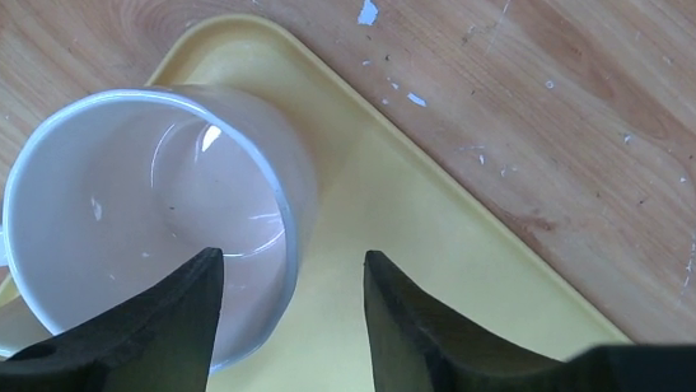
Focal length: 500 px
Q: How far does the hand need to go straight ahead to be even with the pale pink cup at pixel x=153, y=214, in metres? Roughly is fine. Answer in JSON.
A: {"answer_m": 0.05}
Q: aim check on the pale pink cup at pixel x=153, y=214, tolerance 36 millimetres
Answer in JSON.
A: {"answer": false}
